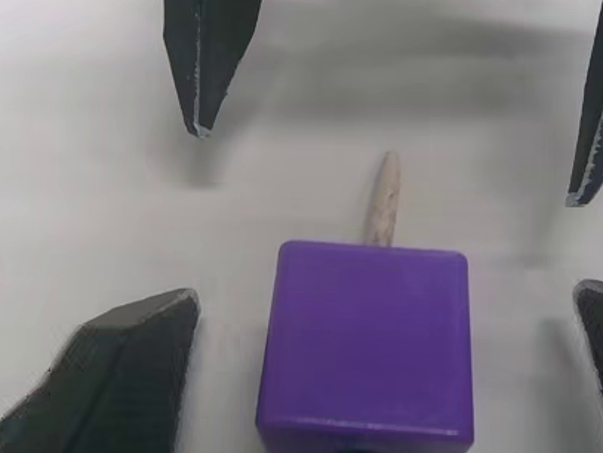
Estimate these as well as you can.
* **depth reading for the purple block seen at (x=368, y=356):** 79 mm
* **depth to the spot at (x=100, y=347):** 75 mm
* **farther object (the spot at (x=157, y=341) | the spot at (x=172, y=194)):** the spot at (x=172, y=194)
